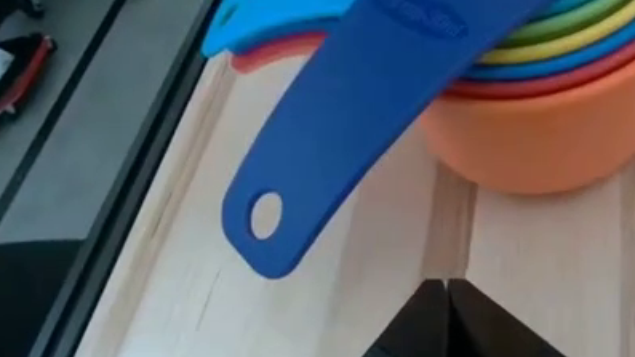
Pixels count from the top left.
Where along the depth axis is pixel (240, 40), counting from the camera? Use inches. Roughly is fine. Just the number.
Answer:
6
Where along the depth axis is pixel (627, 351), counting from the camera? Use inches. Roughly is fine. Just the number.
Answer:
5
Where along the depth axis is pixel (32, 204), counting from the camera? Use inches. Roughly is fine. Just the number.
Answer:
60
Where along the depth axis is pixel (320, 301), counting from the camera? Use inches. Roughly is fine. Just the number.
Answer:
6
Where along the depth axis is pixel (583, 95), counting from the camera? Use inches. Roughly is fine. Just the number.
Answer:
4
